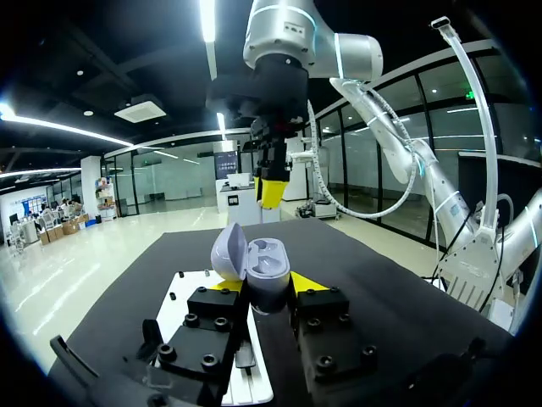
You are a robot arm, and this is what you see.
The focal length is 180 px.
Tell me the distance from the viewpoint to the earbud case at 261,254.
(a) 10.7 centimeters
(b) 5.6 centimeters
(a) 10.7 centimeters
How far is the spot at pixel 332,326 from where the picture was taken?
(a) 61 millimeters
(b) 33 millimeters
(a) 61 millimeters
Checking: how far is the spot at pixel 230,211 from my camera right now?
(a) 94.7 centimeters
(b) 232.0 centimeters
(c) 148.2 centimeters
(b) 232.0 centimeters
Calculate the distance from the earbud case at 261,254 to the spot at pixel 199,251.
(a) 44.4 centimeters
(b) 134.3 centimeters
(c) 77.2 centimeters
(a) 44.4 centimeters
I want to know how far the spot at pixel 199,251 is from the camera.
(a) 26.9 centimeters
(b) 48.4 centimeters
(b) 48.4 centimeters
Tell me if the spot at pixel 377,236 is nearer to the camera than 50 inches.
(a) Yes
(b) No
(b) No
